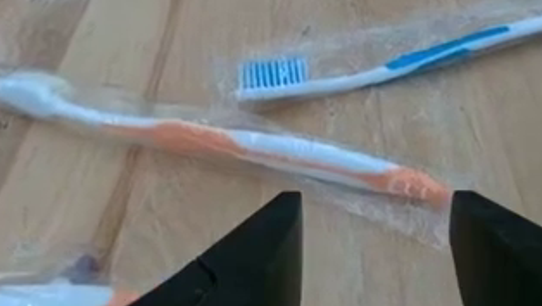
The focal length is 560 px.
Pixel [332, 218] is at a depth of 190mm.
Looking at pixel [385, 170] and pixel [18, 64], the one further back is pixel [18, 64].
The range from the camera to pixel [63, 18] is 277mm.
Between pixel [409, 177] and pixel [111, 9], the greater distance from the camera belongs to pixel [111, 9].
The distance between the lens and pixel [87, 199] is 202mm.
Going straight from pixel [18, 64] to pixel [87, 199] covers 90mm.
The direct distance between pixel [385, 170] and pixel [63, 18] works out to 179mm.
